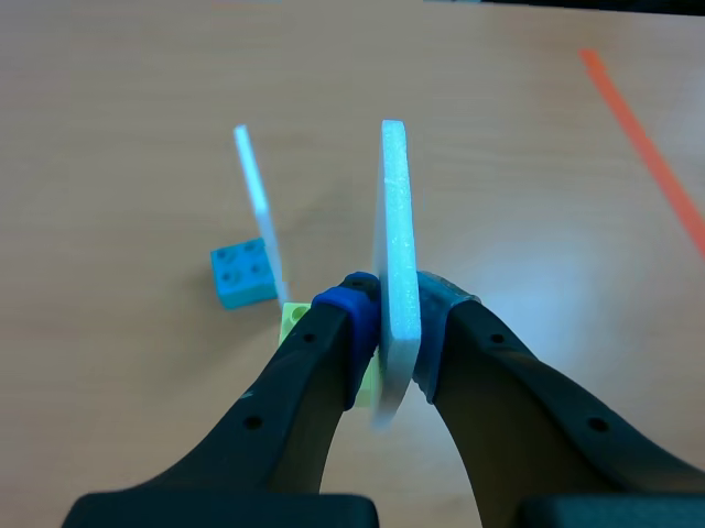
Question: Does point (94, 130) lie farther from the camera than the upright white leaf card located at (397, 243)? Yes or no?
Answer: Yes

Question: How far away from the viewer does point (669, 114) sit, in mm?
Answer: Around 371 mm

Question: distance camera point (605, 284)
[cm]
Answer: Around 27 cm

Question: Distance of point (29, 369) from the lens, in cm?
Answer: Around 22 cm

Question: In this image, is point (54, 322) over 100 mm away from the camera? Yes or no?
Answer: Yes

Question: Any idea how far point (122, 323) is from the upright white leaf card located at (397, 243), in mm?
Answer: Around 190 mm

